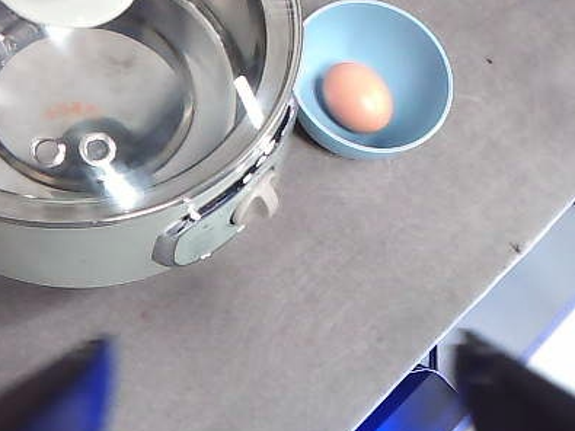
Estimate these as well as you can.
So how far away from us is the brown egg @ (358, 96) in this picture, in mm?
about 480 mm

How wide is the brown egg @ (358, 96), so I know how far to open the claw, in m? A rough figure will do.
about 0.05 m

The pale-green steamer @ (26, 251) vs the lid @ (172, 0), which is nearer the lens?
the pale-green steamer

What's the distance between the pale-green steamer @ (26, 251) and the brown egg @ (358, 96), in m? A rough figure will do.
about 0.26 m

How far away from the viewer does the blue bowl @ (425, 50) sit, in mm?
about 474 mm

